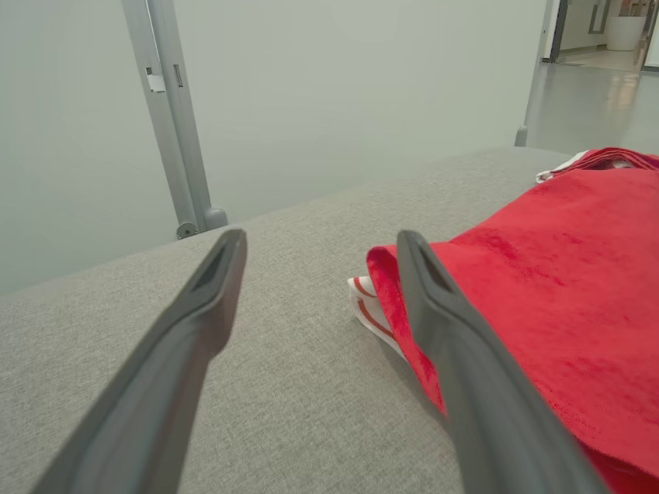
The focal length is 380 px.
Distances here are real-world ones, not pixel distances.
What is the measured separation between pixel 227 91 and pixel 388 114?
0.384m

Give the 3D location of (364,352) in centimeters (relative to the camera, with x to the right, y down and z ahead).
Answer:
(2.1, 6.4, 23.4)

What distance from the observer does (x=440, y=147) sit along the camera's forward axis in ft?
3.277

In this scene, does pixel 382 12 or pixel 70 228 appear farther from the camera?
pixel 382 12

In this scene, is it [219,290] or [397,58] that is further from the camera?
[397,58]

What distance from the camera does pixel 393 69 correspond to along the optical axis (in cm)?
81.7

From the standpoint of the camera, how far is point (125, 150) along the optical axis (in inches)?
22.96

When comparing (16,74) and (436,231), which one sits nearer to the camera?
(436,231)

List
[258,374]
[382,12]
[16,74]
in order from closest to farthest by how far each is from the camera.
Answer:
[258,374] → [16,74] → [382,12]

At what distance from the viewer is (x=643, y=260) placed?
219mm

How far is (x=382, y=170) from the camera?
0.917m

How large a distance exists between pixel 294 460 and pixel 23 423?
0.495ft

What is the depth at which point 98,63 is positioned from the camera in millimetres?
514

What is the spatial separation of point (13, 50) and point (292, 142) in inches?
18.29

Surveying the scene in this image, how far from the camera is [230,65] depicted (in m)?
0.631

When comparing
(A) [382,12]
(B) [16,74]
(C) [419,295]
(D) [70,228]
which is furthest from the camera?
(A) [382,12]

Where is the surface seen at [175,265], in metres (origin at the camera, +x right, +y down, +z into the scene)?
(-0.137, 0.017, 0.331)

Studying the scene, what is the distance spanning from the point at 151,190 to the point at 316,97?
0.366 m

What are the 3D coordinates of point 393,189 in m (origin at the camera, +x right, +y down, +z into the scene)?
(0.080, -0.072, 0.468)

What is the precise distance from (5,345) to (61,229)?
15.70 inches

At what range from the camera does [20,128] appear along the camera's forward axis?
495 mm

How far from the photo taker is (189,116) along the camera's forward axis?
627 mm

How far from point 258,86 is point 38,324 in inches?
21.47
